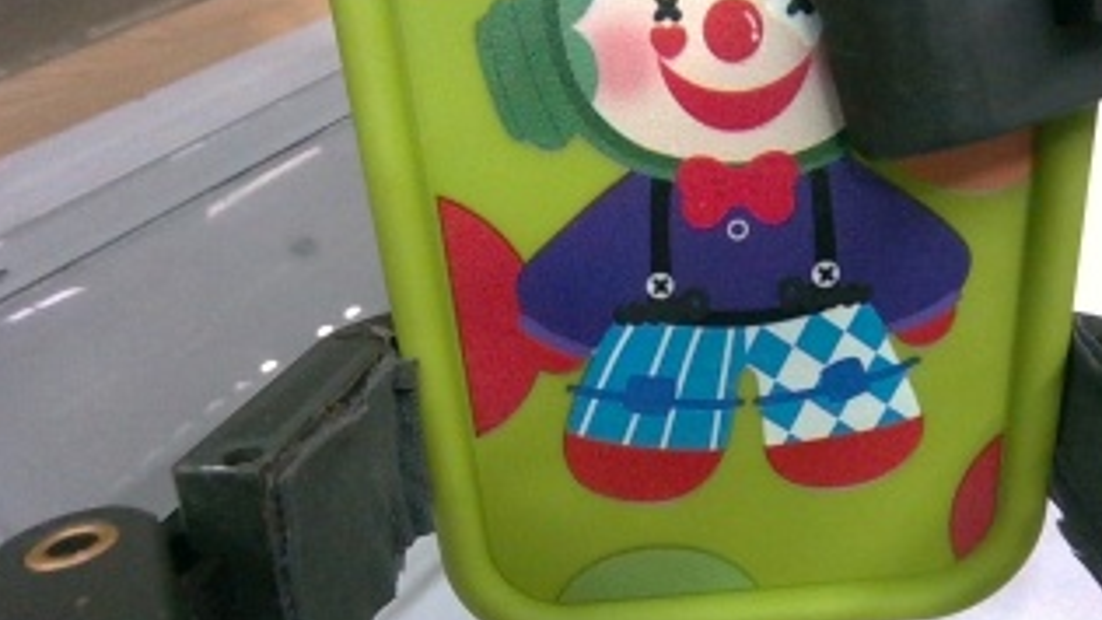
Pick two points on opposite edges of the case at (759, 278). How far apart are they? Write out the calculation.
Physical span ≈ 7.2 cm
Endpoints: (390, 278), (1072, 278)
Span in the image = 1072 - 390 = 682 px
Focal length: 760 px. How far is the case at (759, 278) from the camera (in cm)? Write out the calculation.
Depth = focal length · physical span / span in the image = 760 · 7.2 / 682 = 8.0 cm
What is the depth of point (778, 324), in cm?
8.3
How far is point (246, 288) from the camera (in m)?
0.249
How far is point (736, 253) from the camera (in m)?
0.086
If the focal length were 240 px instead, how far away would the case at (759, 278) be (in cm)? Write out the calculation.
Depth = focal length · physical span / span in the image = 240 · 7.2 / 682 = 2.5 cm
